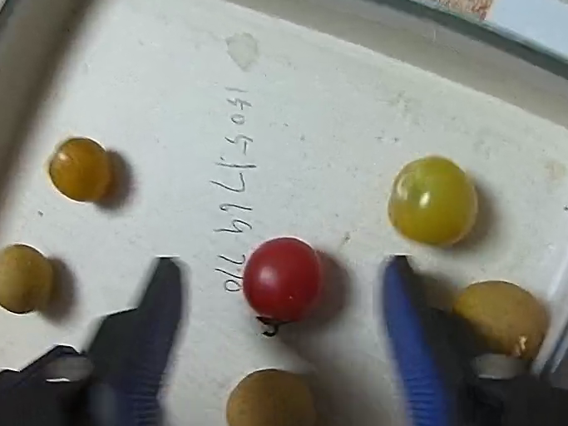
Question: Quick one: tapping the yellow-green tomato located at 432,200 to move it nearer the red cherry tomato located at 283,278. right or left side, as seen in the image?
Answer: right

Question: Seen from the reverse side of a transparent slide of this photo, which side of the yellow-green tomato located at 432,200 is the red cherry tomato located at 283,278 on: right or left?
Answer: right

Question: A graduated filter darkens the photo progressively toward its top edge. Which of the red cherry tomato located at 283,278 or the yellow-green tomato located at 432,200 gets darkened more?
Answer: the yellow-green tomato

